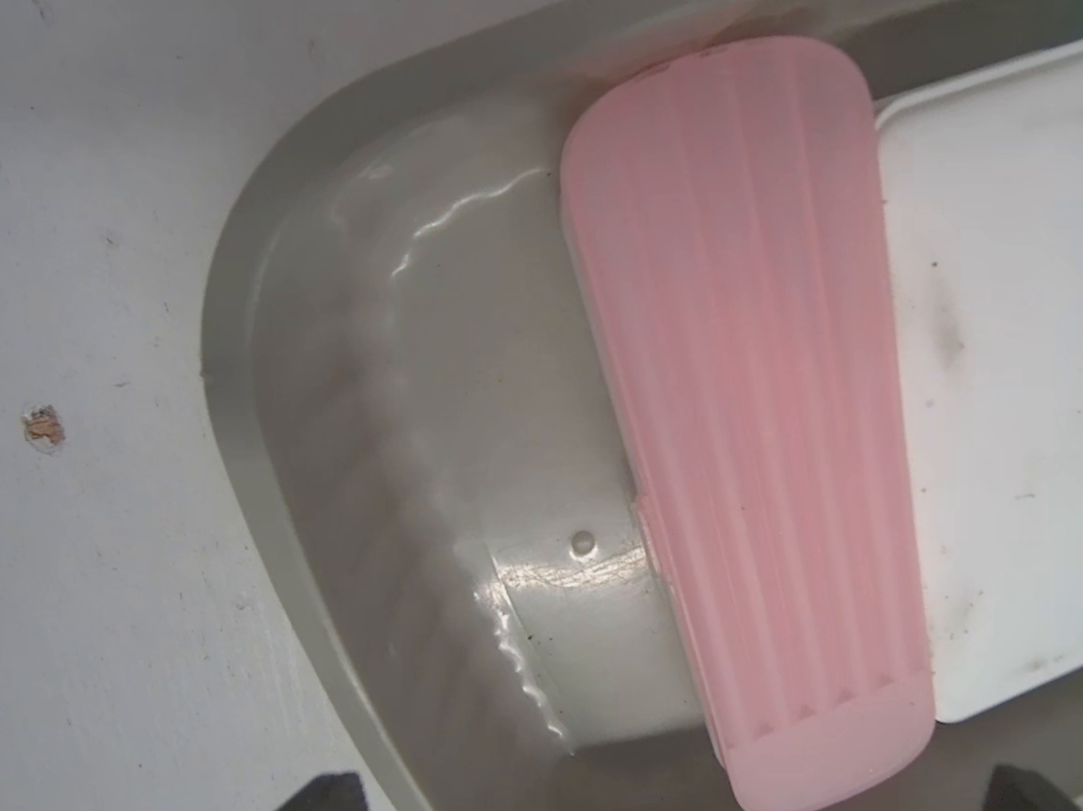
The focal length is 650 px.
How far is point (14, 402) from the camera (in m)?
0.17
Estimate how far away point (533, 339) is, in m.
0.20
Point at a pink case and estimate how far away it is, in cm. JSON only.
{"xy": [719, 165], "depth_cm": 15.8}
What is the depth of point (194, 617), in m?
0.20
